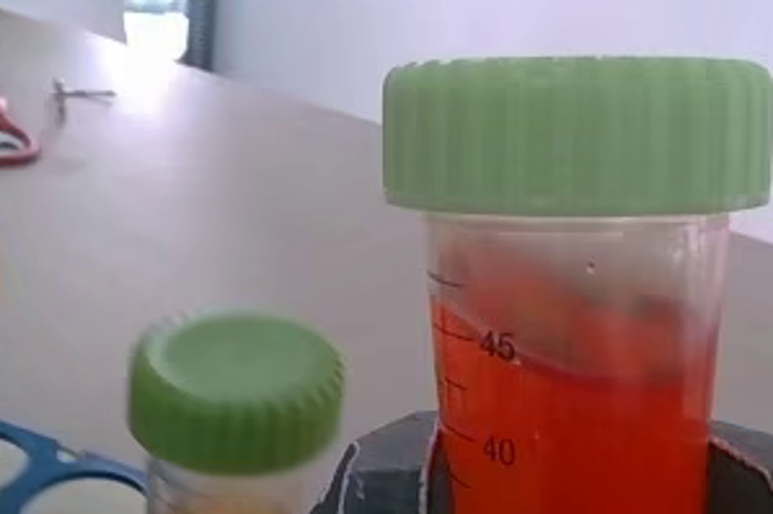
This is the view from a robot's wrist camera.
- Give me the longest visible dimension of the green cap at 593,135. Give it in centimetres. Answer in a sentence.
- I make the green cap at 593,135 about 3.1 centimetres.
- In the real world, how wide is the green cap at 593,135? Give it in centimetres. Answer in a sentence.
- My estimate is 1.1 centimetres.
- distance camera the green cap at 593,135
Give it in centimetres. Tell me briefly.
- Maybe 7.5 centimetres.
